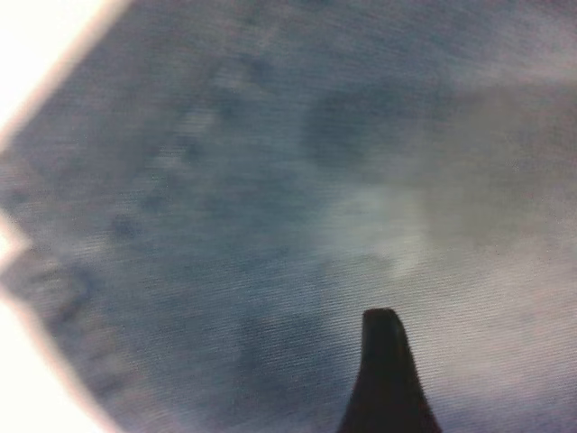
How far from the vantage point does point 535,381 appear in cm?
15.7

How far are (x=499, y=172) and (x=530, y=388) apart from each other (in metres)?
0.061

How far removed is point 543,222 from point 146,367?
12.5cm

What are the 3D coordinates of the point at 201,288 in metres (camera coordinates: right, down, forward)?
(-0.028, 0.020, 0.169)

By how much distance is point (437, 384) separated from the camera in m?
0.160

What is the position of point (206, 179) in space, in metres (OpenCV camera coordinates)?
(-0.027, -0.013, 0.169)

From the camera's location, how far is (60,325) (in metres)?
0.172

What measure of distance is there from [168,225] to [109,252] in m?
0.020

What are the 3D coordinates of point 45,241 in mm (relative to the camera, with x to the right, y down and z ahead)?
(-78, 6, 174)

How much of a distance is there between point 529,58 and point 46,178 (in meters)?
0.149

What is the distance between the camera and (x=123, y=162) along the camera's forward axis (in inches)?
6.76

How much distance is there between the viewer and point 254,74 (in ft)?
0.552

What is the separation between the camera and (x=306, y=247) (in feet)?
0.542

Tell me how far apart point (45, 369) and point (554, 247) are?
0.156 meters

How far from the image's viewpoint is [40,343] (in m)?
0.173

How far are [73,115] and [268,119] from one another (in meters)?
0.061

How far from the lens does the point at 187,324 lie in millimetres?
169

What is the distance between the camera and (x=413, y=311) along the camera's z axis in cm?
16.1
